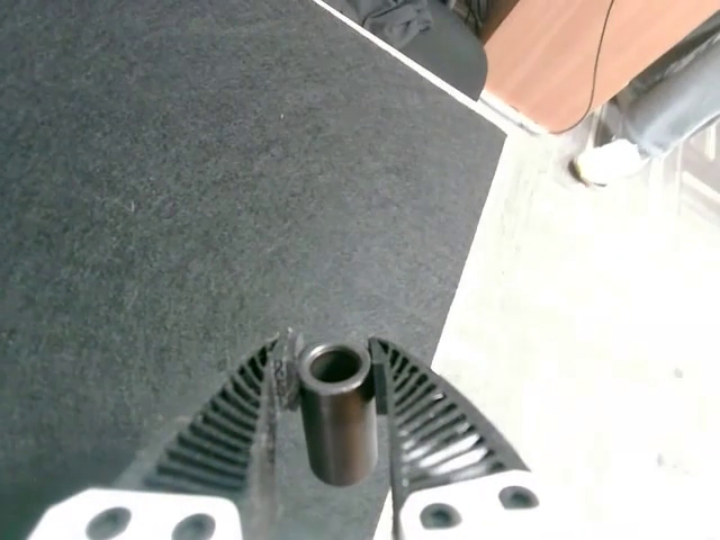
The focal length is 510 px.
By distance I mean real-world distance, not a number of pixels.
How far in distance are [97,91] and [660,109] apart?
1576 millimetres

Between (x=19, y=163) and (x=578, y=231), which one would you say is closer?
(x=19, y=163)

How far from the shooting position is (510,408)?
3.478 ft

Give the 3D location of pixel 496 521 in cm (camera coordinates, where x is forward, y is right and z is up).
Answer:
(7.3, 2.0, -3.7)

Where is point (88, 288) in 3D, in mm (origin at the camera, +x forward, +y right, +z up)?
(230, -119, -12)

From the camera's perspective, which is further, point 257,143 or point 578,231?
point 578,231

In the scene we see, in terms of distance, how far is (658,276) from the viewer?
137.2cm

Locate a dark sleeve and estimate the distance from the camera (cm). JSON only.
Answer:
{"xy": [338, 416], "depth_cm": 12.0}

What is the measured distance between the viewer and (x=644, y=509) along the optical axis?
1.117 meters

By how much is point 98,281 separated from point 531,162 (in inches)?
49.53

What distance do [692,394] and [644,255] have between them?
367mm

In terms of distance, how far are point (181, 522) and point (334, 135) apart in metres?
0.258

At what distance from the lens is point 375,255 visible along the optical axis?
0.935ft

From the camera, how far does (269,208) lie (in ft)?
0.894

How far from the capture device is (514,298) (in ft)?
3.789

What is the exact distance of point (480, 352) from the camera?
107.3cm

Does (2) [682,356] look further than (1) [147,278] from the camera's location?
Yes

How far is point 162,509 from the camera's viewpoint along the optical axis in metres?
0.074
